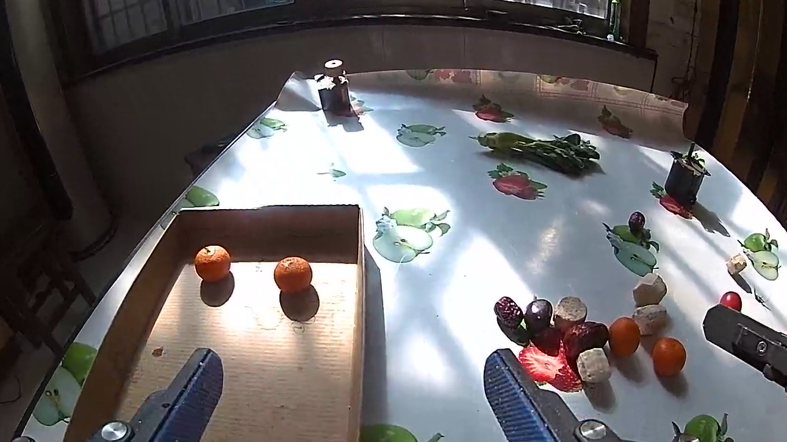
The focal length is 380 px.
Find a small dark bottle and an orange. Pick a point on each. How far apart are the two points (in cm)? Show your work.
Small dark bottle: pixel (333, 84), depth ≈ 65.2 cm
Orange: pixel (293, 274), depth ≈ 31.4 cm
Offset across the image ≈ 32.8 cm
Depth offset = 65.2 − 31.4 = 33.8 cm
Distance = √(offset across the image² + depth offset²) = √(32.8² + 33.8²) = 47.1 cm
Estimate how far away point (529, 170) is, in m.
0.474
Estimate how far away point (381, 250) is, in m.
0.370
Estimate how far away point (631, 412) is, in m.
0.206
